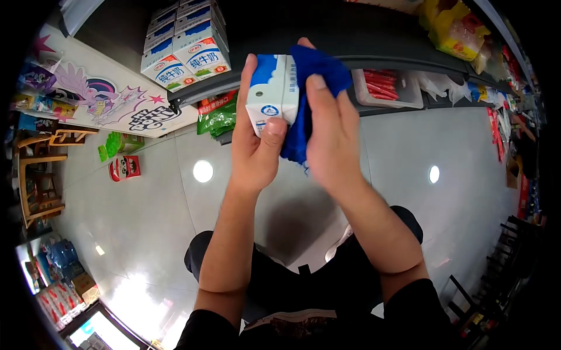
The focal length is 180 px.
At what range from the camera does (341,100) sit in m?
0.136

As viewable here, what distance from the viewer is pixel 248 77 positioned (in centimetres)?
14.0

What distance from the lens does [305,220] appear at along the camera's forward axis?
2.316 feet

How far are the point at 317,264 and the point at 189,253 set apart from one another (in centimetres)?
57.1

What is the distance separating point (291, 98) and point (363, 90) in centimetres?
43.5

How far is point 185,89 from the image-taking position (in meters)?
0.297

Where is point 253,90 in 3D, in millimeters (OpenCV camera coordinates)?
(-20, -64, 134)

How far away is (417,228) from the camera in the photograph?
30.6cm

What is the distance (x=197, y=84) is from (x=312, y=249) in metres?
0.720

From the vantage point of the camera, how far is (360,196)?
0.166 m

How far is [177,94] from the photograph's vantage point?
297 millimetres

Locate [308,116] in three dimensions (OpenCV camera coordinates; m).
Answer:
(0.024, -0.043, 0.138)

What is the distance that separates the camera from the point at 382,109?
51.7 cm

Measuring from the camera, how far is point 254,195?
237 mm

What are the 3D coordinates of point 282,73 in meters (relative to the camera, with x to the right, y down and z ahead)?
(0.004, -0.081, 0.137)

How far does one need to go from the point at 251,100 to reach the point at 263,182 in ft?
0.309
